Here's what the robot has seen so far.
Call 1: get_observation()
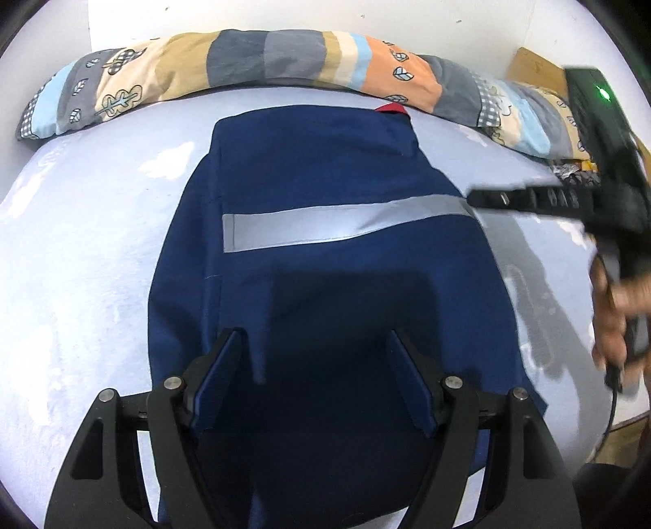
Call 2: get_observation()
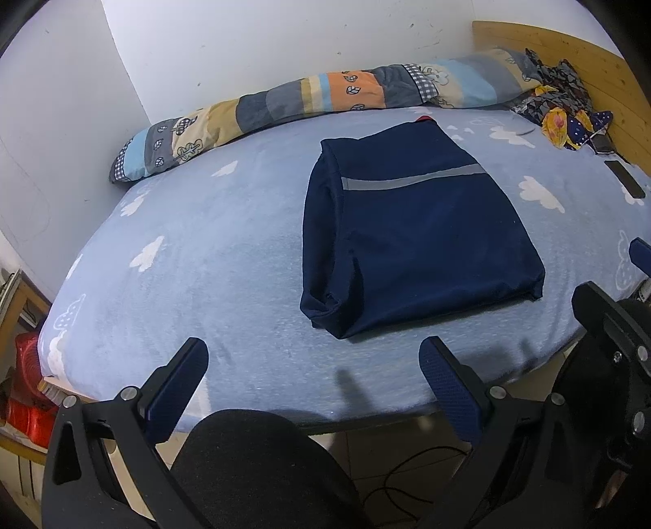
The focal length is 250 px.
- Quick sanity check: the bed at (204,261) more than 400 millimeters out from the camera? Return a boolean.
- false
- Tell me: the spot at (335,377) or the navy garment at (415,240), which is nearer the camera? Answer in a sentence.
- The nearer one is the spot at (335,377).
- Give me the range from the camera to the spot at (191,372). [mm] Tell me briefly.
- Roughly 87 millimeters.
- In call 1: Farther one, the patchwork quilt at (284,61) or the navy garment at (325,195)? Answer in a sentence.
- It's the patchwork quilt.
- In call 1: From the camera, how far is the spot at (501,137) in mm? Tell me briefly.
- About 415 millimeters from the camera.
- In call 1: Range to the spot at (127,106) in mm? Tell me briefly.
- Looks like 309 millimeters.
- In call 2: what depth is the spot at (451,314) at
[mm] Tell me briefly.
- Close to 195 millimeters.
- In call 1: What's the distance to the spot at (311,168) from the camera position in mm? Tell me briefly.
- About 150 millimeters.
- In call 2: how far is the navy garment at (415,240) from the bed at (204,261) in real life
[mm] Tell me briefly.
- About 263 millimeters apart.
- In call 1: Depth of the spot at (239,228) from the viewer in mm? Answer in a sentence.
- The camera is 129 millimeters from the spot at (239,228).
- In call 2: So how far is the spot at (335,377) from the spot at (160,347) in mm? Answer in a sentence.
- It comes to 198 millimeters.
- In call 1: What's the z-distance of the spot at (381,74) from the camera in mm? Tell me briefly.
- Maybe 355 millimeters.
